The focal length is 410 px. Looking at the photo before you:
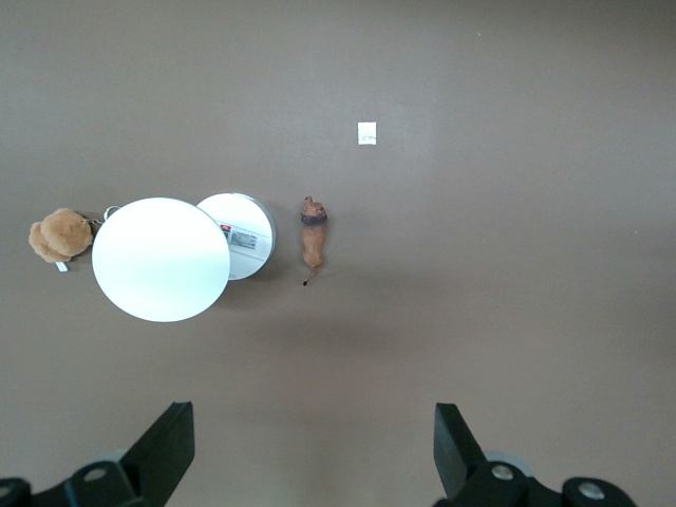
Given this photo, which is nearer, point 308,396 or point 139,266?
point 139,266

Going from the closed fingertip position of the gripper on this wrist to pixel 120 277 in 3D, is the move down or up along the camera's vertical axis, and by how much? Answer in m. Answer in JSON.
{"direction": "up", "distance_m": 0.045}

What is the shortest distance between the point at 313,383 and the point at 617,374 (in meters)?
0.47

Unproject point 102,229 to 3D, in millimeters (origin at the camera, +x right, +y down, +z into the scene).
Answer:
(-209, -25, 357)

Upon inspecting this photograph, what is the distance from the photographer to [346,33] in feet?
1.75

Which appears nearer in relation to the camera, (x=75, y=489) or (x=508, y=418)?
(x=75, y=489)

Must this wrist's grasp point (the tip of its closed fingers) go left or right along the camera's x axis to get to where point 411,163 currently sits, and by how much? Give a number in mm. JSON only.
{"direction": "right", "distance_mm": 107}

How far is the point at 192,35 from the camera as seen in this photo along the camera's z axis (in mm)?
534

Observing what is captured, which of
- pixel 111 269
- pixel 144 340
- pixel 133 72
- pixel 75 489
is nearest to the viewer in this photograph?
pixel 75 489

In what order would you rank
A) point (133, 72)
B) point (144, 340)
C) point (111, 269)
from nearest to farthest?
point (111, 269)
point (133, 72)
point (144, 340)

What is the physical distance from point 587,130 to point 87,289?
0.75m

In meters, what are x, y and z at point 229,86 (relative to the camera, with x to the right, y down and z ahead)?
(-0.150, -0.231, 0.546)

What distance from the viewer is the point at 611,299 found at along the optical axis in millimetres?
602

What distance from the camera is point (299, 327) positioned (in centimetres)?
60.7

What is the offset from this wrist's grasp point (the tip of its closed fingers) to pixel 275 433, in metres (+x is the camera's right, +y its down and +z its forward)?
(-0.093, 0.212, 0.473)

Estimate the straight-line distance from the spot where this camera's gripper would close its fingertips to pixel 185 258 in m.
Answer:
0.26

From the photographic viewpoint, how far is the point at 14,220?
57.6cm

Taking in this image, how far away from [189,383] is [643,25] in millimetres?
806

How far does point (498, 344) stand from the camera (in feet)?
2.01

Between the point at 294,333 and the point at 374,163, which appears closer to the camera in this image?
the point at 374,163

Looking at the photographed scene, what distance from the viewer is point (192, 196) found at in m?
0.57

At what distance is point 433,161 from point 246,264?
293mm

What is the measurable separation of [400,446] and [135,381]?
422 mm

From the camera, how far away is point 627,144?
0.56 metres

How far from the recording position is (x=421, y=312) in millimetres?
604

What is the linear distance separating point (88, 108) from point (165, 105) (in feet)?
0.34

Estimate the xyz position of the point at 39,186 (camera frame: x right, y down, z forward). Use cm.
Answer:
(-42.2, -10.0, 56.8)
